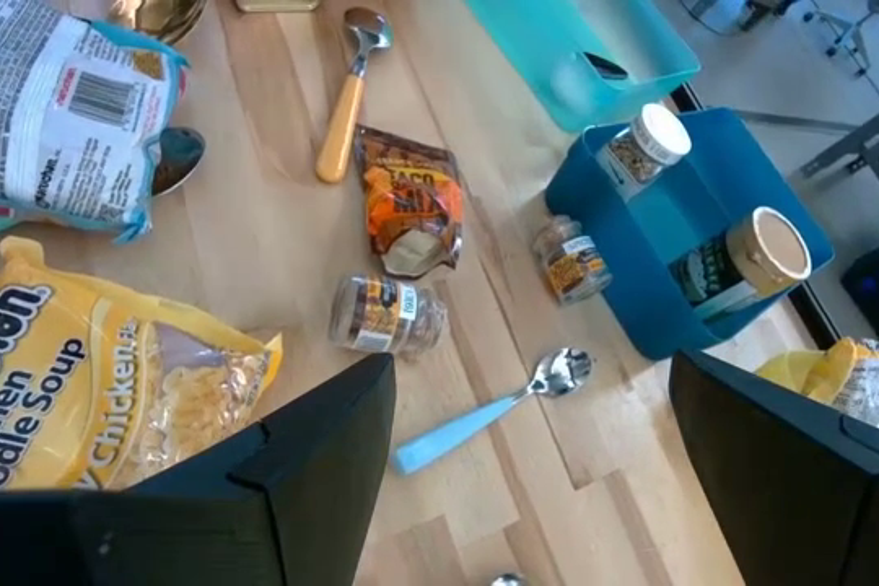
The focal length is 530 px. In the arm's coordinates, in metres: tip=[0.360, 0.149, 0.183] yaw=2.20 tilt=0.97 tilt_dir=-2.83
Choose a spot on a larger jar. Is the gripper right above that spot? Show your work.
Larger jar: at (388, 314)
Where the gripper would land: (354, 511)
Offset right in the image ~ -0.003 m
Offset up in the image ~ 0.091 m
Image right, in the arm's axes = (cos(yaw), sin(yaw)) = (cos(2.20), sin(2.20)) = (-0.589, 0.808)
Image up, in the arm's axes = (-sin(yaw), cos(yaw)) = (-0.808, -0.589)
Move = offset right * image right + offset up * image up = -0.003 * (-0.589, 0.808) + 0.091 * (-0.808, -0.589) = (-0.072, -0.056) m
Goal = tip + move = (0.360, 0.149) + (-0.072, -0.056) = (0.288, 0.093) m
Distance to move = sqrt((-0.072)**2 + (-0.056)**2) = 0.091 m
Lined up (within 0.02 m)? 0.091 >= 0.02, so no
